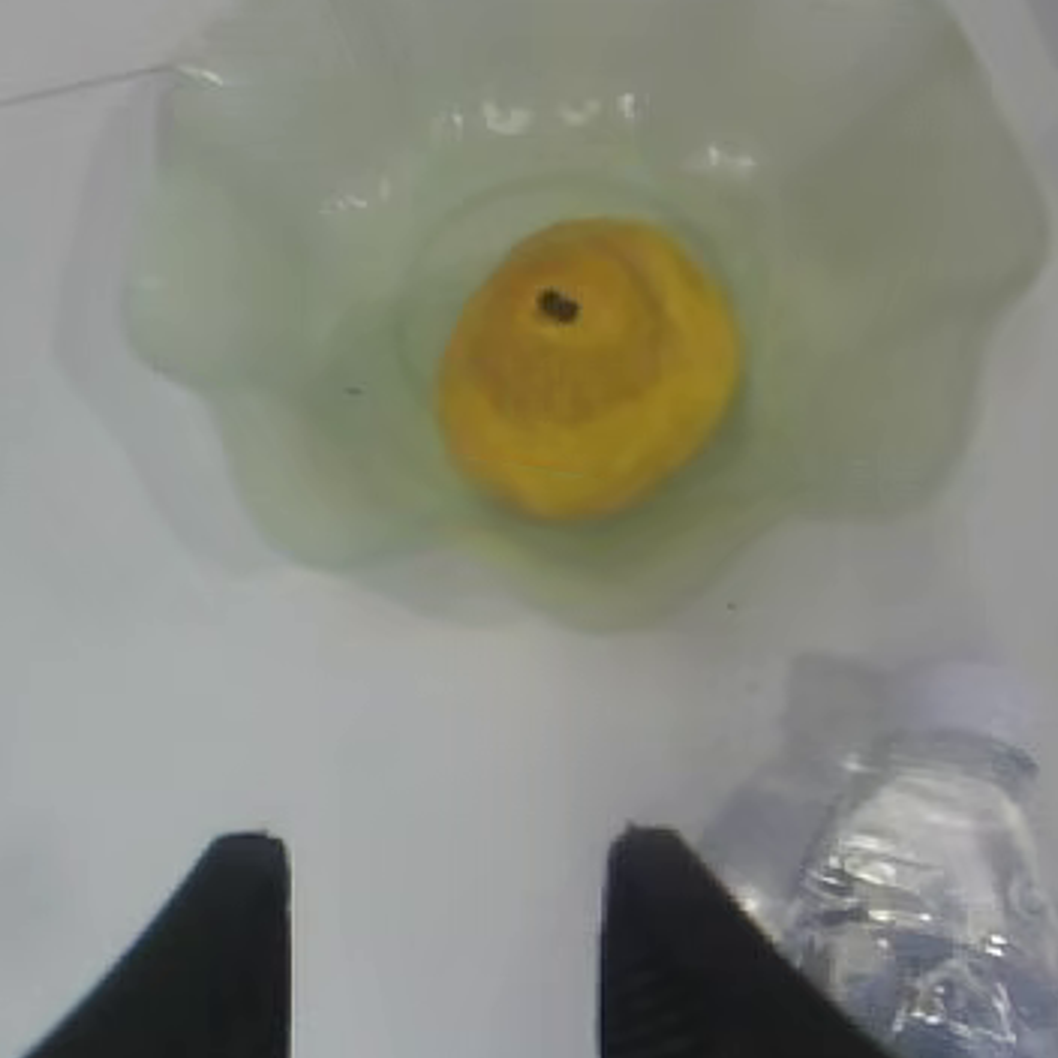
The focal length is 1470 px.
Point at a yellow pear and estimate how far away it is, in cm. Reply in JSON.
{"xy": [590, 365], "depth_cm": 31.6}
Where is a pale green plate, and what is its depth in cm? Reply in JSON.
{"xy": [497, 58], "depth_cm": 41.6}
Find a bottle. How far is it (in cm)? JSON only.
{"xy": [918, 927], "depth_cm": 29.3}
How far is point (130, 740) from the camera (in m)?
0.368
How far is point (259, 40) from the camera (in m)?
0.386
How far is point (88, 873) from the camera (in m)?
0.356
